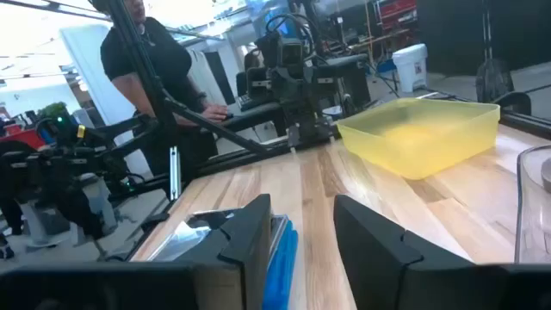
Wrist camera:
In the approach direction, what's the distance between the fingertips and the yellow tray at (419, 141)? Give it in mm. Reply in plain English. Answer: To be level with the yellow tray at (419, 141), the gripper must still advance 312 millimetres.
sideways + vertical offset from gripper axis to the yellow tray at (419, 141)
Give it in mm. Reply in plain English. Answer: To center the yellow tray at (419, 141) on the tool axis, the gripper moves 208 millimetres to the right and 72 millimetres down.
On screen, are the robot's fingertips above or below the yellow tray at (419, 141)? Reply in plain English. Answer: The robot's fingertips appear below the yellow tray at (419, 141) in the photo.
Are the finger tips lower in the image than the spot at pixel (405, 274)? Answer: No.
